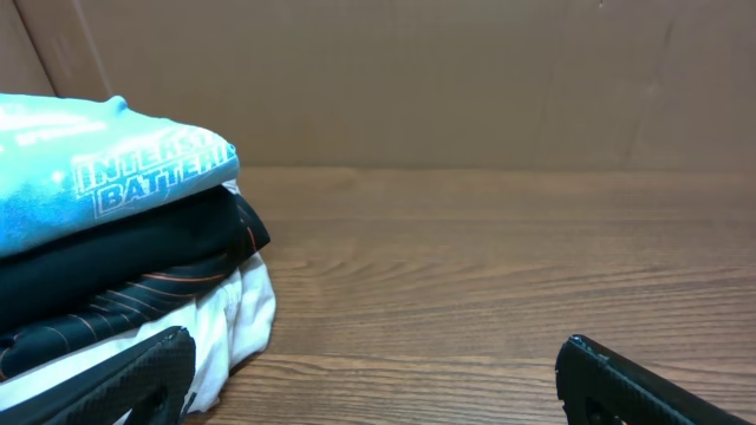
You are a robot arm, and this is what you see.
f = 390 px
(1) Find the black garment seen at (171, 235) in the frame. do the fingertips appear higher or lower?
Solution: lower
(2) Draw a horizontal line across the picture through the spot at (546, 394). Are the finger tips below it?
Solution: no
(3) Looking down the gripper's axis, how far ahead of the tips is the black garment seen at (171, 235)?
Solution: approximately 154 millimetres
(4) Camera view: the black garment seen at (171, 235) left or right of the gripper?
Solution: left
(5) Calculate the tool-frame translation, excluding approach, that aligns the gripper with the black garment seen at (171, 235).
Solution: left by 139 millimetres, down by 55 millimetres
